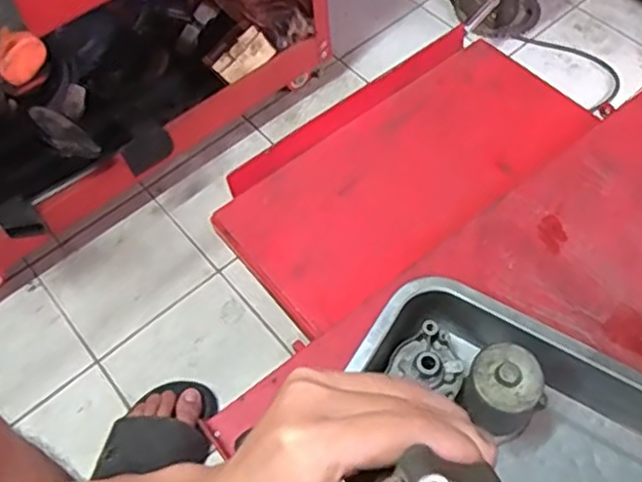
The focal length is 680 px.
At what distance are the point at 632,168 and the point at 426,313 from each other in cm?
24.9

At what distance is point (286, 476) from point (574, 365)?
33.9cm

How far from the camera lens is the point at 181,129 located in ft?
3.32

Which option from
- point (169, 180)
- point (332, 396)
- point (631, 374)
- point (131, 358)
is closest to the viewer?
point (332, 396)

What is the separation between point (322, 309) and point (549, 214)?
220 millimetres

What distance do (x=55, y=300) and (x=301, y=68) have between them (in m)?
0.50

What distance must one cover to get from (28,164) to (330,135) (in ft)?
1.68

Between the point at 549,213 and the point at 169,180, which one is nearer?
the point at 549,213

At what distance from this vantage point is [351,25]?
3.995 feet

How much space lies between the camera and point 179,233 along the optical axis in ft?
3.29

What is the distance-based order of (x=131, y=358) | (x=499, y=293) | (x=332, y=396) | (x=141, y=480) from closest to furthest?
(x=332, y=396)
(x=141, y=480)
(x=499, y=293)
(x=131, y=358)

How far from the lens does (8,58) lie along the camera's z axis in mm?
579

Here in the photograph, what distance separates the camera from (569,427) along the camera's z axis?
1.658ft

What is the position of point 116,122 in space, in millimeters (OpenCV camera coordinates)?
(-287, -167, 954)

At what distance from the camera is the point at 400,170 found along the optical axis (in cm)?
64.8

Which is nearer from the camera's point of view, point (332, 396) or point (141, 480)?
point (332, 396)

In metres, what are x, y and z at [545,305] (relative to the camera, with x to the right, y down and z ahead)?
(0.186, 0.053, 0.560)

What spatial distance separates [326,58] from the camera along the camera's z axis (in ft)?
3.55

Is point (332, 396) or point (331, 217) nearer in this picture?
point (332, 396)

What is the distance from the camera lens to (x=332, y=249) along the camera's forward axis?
613 millimetres

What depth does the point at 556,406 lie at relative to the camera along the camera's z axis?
51.3 cm

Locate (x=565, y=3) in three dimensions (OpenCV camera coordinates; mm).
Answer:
(439, -426, 1183)

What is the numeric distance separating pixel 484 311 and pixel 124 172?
59.3 centimetres
